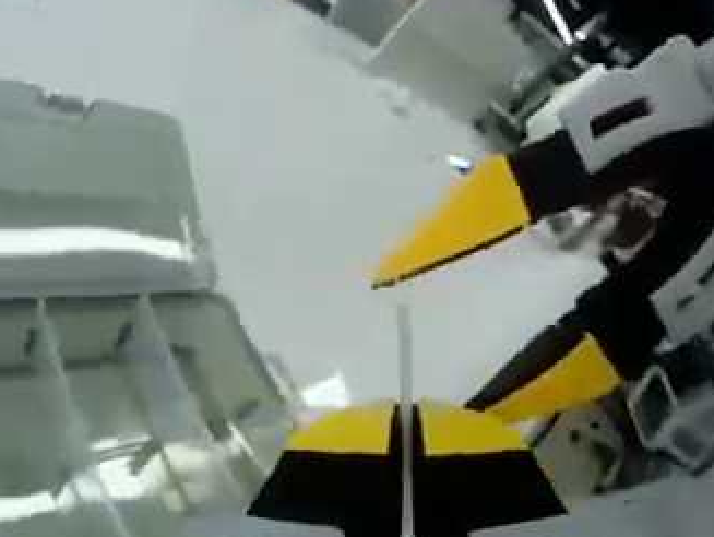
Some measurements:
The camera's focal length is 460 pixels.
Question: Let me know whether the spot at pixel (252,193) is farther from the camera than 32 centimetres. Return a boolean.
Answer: True

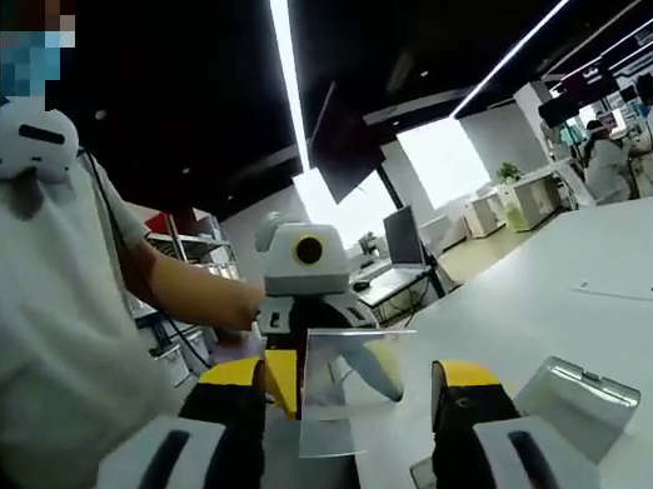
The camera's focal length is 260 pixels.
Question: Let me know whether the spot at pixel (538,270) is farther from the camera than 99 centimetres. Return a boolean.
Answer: False

